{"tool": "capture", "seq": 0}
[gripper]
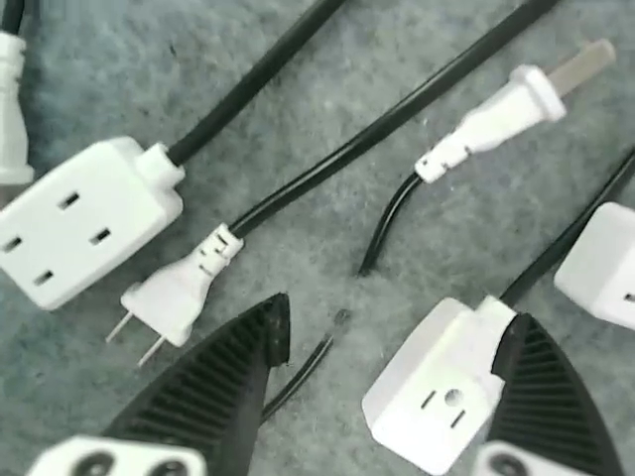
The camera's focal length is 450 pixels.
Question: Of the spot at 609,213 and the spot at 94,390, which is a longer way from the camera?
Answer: the spot at 94,390

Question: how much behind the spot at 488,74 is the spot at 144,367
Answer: 0.029 metres

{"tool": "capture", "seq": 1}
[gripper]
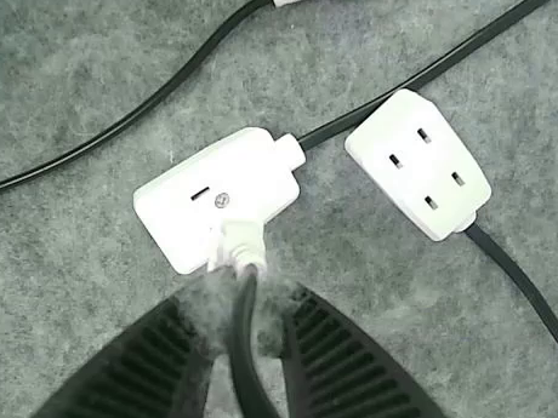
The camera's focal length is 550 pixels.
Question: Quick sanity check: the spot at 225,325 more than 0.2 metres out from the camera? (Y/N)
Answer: N

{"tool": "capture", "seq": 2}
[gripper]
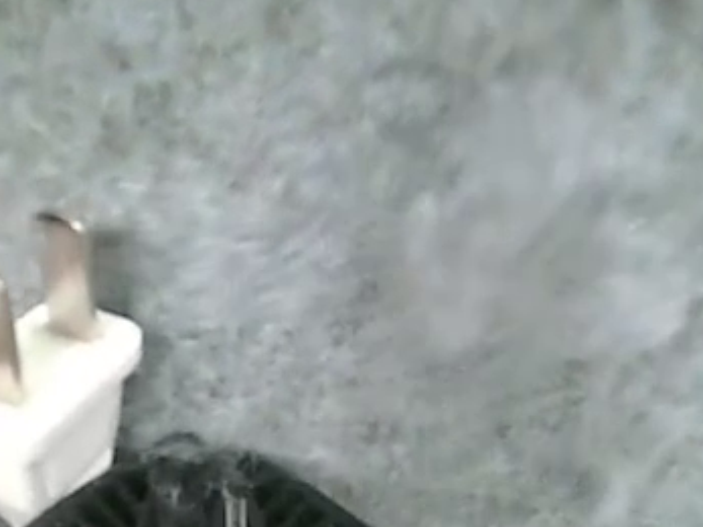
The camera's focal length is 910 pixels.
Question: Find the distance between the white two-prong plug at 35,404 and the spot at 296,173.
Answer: 0.039 metres

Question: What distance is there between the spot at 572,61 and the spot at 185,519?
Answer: 0.072 metres

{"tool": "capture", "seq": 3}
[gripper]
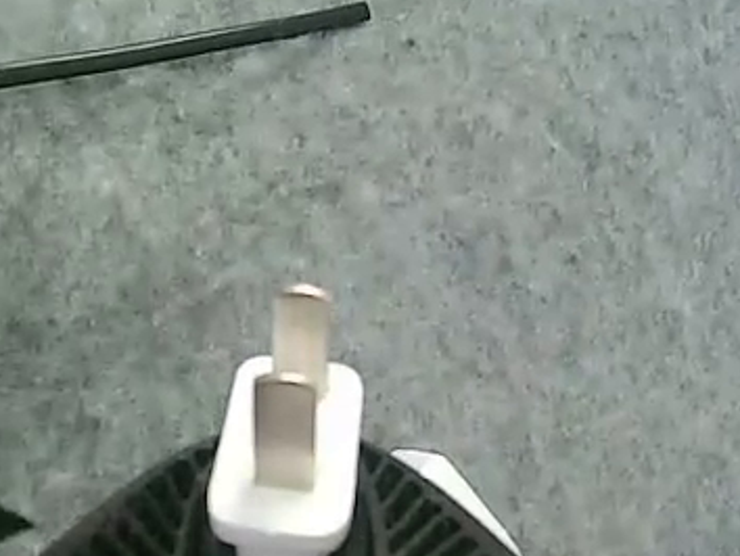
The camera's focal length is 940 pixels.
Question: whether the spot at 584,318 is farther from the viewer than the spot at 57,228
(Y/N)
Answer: Y

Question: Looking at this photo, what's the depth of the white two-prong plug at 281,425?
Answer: 0.103 metres

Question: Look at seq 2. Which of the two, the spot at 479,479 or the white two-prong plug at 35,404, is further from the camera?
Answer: the spot at 479,479

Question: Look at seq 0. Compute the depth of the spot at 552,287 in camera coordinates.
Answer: 0.147 metres

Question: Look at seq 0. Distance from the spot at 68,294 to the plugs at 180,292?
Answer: 0.032 metres

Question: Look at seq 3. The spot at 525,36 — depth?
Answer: 0.299 metres

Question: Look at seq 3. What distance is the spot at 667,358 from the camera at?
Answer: 0.300 metres

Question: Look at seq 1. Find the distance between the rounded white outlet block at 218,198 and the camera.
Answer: 0.175 metres

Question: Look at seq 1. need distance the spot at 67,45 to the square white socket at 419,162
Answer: 0.118 metres

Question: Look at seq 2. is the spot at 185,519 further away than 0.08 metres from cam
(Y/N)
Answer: Y

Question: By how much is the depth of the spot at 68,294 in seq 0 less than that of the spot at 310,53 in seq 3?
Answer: 0.126 metres

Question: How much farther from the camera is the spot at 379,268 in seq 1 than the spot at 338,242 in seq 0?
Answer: 0.069 metres

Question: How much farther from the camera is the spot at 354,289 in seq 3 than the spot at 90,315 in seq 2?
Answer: 0.149 metres

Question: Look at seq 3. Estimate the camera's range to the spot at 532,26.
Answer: 0.302 metres

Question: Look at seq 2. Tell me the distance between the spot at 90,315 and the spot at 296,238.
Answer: 0.026 metres

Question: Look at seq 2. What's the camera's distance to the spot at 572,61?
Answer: 0.107 metres

